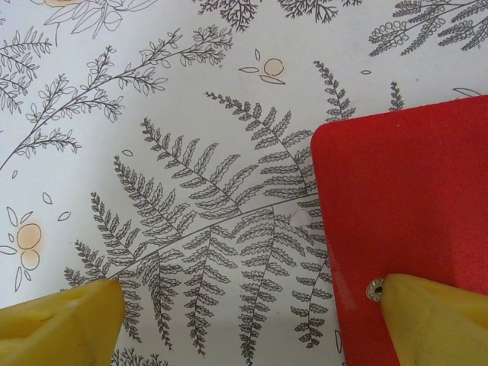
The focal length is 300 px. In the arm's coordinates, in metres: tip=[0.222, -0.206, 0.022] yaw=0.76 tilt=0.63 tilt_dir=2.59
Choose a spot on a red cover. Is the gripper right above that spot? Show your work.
Red cover: pixel (402, 175)
Where the gripper would land: (257, 285)
Offset right in the picture ≈ 0.048 m
Offset up in the picture ≈ 0.036 m
Picture right, in the arm's axes = (cos(yaw), sin(yaw)) = (cos(0.76), sin(0.76)) = (0.725, 0.689)
Picture up, in the arm's axes = (-sin(yaw), cos(yaw)) = (-0.689, 0.725)
Move = offset right × picture right + offset up × picture up = 0.048 × (0.725, 0.689) + 0.036 × (-0.689, 0.725) = (0.010, 0.059) m
New position = tip + move = (0.222, -0.206) + (0.010, 0.059) = (0.232, -0.147) m
Length of the move = √(0.010² + 0.059²) = 0.060 m
Lined up (within 0.02 m)? 0.060 ≥ 0.02, so no
